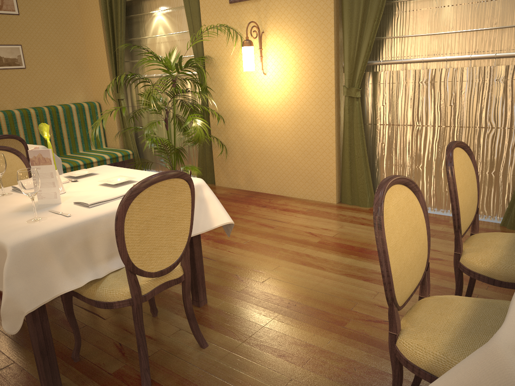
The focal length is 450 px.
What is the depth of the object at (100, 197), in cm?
224.5
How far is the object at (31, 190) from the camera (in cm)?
193.7
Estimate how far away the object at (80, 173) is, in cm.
281.5
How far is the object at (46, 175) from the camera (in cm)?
220.8
